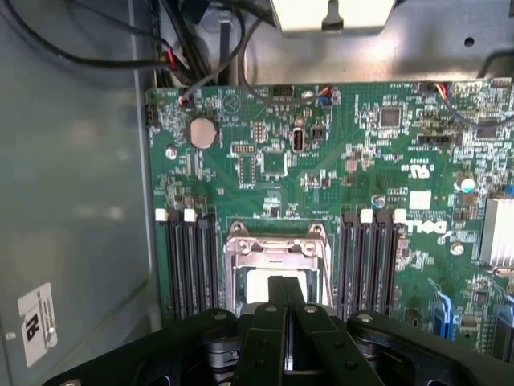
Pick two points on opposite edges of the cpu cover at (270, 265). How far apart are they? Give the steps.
True size ≈ 7.5 cm
Edge pixels: (224, 267), (330, 264)
Apparent size = √((330 − 224)² + (267 − 264)²) = 106 px
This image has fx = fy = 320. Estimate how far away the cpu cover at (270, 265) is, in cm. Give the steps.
Distance = focal length × true size / apparent size = 320 × 7.5 / 106 = 22.6 cm
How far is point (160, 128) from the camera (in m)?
0.220
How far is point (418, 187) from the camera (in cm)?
20.5
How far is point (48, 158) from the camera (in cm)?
13.6
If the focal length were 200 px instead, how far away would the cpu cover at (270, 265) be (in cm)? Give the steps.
Distance = focal length × true size / apparent size = 200 × 7.5 / 106 = 14.2 cm
